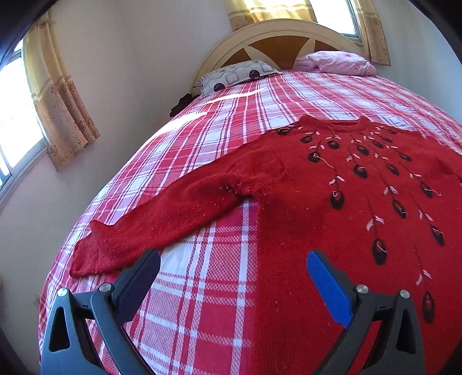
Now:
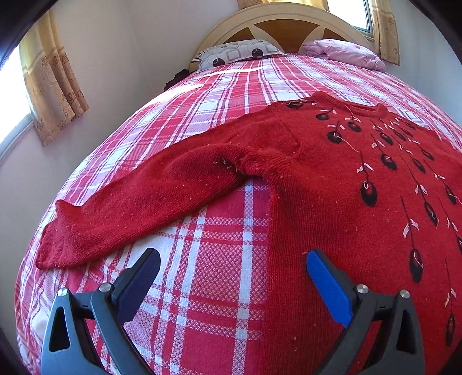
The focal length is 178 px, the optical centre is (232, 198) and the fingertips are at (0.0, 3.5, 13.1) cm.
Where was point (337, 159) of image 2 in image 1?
[313, 176]
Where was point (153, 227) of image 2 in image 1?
[177, 237]
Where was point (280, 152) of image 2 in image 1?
[268, 176]
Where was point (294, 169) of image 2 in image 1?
[276, 188]
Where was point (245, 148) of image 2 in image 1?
[240, 176]
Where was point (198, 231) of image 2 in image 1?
[211, 237]
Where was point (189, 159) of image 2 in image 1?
[200, 186]
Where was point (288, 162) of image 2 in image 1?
[272, 183]
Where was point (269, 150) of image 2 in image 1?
[259, 175]
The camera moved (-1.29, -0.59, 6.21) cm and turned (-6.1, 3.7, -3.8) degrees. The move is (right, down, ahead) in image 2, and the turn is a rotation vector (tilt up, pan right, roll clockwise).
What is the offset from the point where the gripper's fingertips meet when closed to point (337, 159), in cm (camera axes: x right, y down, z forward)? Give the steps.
Match in image 1: (313, 176)
Lens distortion: too large to triangulate
Estimated depth ≈ 15.7 cm
Right of the camera ≈ 10.7 cm
Down from the camera ≈ -4.0 cm
Offset = (right, down, depth) - fingertips = (10.7, -4.0, 15.7) - (0.0, 3.5, 13.1) = (10.7, -7.5, 2.6) cm
Between the fingers? no
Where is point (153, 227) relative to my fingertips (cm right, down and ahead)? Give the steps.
Match in image 1: (177, 237)
Lens distortion: small
Corrected for the turn = (177, 237) rotated by (6.1, -3.7, 3.8) degrees = (163, 214)
Disparity in y = 214 - 227 = -13 px
Pixels from centre = 214 - 198 = 16 px
Depth = (focal length × move down - pixels from centre × move ahead) / disparity = (178 × (-0.59) - 16 × 6.21) / (-13) = (-105.02 - 99.36) / (-13) = -204.38 / (-13) = 15.7 cm
Right of the camera ≈ -7.6 cm
Down from the camera ≈ 2.8 cm
Offset = (right, down, depth) - fingertips = (-7.6, 2.8, 15.7) - (0.0, 3.5, 13.1) = (-7.6, -0.7, 2.6) cm
Between the fingers? no
